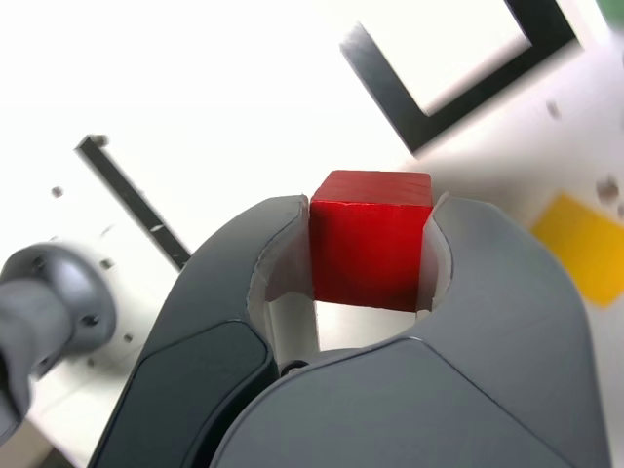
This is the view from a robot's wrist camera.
Give me the range from the camera to the surface at [414, 59]. Measure in inches.
Answer: 8.3 inches
Give me the range from the camera to the surface at [293, 44]. Measure in inches.
Answer: 8.7 inches
Give me the range from the camera to the surface at [483, 340]. Measure in inches.
Answer: 2.5 inches
Give me the range from the camera to the surface at [613, 222]. Measure in inches.
Answer: 8.5 inches
Give me the range from the camera to the surface at [173, 316]. Measure in inches.
Answer: 3.1 inches
Give me the range from the camera to the surface at [210, 124]. Measure in inches.
Answer: 9.8 inches
depth of the surface at [609, 42]
Measure in inches.
Answer: 7.4 inches
dist the surface at [414, 59] to the surface at [609, 42] (inches)?
Answer: 3.7 inches
